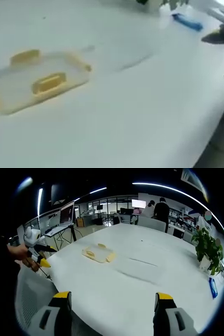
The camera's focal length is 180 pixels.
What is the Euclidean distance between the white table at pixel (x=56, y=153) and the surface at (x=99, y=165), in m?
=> I'd say 0.055 meters.
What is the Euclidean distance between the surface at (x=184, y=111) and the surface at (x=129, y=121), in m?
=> I'd say 0.124 meters.
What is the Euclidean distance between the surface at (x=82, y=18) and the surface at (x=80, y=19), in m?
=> I'd say 0.025 meters.
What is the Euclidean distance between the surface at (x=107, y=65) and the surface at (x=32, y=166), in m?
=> I'd say 0.258 meters.
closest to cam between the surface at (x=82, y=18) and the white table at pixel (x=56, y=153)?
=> That's the white table at pixel (x=56, y=153).
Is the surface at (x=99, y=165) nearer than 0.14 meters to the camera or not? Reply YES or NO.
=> NO.
